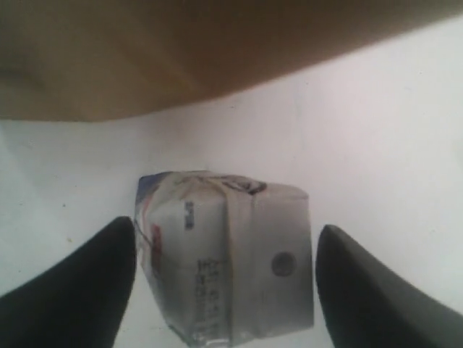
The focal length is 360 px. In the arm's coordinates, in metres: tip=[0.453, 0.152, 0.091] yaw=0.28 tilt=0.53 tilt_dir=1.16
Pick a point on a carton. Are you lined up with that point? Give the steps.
Carton: pixel (232, 254)
Spot straight below the gripper: (229, 253)
Offset right in the image: about -0.009 m
Offset up in the image: about 0.006 m
Image right, in the arm's axes = (cos(yaw), sin(yaw)) = (cos(0.28), sin(0.28)) = (0.961, 0.276)
Image up, in the arm's axes = (-sin(yaw), cos(yaw)) = (-0.276, 0.961)
Move = offset right * image right + offset up * image up = -0.009 * (0.961, 0.276) + 0.006 * (-0.276, 0.961) = (-0.010, 0.003) m
Goal = tip + move = (0.453, 0.152) + (-0.010, 0.003) = (0.443, 0.155) m
Length of the move = sqrt((-0.010)^2 + 0.003^2) = 0.010 m
Lined up (within 0.02 m)? 0.010 < 0.02, so yes
